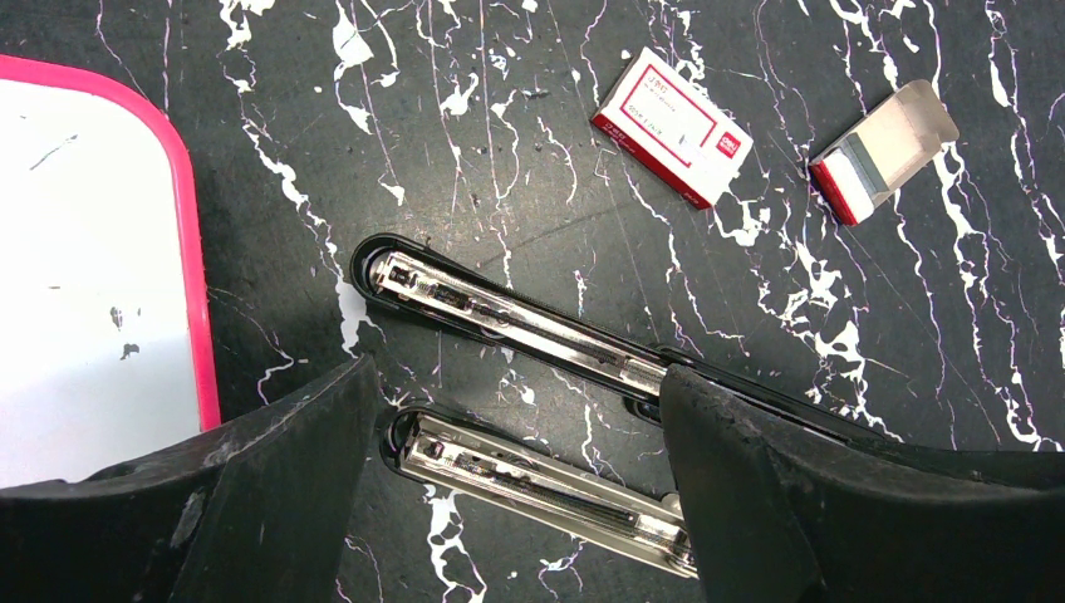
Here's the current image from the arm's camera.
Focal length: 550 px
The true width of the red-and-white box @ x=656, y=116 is 4 centimeters.
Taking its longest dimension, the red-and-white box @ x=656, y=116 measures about 7 centimeters.
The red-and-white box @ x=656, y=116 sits 24 centimeters from the camera.
